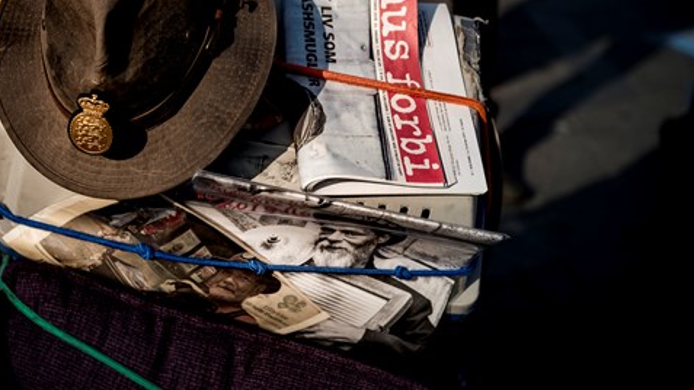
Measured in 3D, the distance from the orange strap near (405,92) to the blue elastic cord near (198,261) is thirty-two centimetres.
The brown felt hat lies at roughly one hundred twenty-six centimetres from the camera.
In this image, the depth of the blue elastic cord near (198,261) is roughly one hundred thirty-four centimetres.
